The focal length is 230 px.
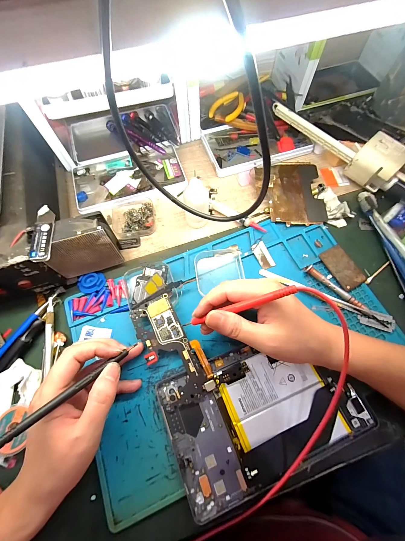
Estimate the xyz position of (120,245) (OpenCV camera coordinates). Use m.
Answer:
(-0.117, -0.035, 0.325)

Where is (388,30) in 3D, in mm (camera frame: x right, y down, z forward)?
(337, -435, 414)

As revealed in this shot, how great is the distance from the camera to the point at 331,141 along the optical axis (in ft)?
1.19

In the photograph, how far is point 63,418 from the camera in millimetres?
194

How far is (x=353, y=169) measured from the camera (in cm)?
35.1

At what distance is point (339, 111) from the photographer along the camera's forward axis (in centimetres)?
43.2

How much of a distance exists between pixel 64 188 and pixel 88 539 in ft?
1.43

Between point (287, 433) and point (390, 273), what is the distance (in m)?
0.25

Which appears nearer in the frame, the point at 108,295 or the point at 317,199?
the point at 108,295

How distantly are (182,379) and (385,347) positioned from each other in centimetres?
21.0

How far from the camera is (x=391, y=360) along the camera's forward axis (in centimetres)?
20.9

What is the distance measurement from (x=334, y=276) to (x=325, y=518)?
35.9 cm

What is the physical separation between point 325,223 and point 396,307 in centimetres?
14.5

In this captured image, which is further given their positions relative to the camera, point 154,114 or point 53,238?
point 154,114

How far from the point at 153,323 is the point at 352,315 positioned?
25.1 cm

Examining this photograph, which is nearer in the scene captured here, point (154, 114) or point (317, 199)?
point (317, 199)

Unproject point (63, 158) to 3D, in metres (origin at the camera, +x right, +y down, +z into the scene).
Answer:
(-0.222, -0.179, 0.366)

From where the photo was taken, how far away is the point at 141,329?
0.27m

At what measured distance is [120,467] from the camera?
0.772 ft

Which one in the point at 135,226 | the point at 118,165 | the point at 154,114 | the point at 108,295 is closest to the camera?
the point at 108,295

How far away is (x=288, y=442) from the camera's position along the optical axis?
0.23 m

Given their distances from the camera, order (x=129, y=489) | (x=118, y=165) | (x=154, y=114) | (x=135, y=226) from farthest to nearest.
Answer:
(x=154, y=114)
(x=118, y=165)
(x=135, y=226)
(x=129, y=489)

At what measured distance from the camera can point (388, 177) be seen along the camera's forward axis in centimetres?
32.5
